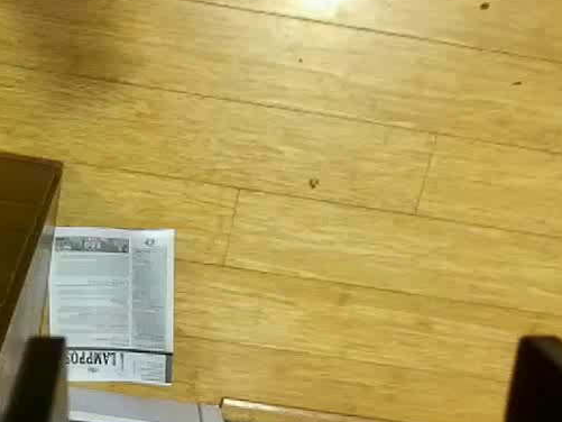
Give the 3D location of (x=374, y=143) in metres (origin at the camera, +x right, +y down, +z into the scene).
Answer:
(0.143, -0.107, 1.388)

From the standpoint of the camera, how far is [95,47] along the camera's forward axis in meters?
1.264

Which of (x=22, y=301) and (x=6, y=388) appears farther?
(x=22, y=301)

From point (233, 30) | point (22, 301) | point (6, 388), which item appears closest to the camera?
point (6, 388)

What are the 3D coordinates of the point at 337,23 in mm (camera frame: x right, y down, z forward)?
(79, -285, 1325)

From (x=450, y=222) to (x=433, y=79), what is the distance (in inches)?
9.50

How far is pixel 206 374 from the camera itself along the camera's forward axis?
4.750 feet

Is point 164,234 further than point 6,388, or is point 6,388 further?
point 164,234

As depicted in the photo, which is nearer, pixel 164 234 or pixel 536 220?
pixel 164 234

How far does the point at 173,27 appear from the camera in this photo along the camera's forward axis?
128.0 centimetres

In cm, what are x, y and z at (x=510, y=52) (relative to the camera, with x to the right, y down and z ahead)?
(34.4, -24.1, 138.7)

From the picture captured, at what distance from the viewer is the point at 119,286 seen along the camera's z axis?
4.483 ft

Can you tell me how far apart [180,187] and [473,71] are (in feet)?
1.611

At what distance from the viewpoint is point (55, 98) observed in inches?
50.11

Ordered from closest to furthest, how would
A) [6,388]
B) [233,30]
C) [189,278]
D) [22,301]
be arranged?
1. [6,388]
2. [22,301]
3. [233,30]
4. [189,278]

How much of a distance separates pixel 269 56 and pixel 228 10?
0.096m

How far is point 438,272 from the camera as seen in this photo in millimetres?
1473

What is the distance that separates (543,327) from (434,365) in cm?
19.5

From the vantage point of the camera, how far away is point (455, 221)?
1452 mm

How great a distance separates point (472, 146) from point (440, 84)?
0.386 feet

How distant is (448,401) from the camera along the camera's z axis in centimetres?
154.7

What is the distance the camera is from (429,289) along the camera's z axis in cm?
147.8

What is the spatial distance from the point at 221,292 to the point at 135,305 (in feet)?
0.492
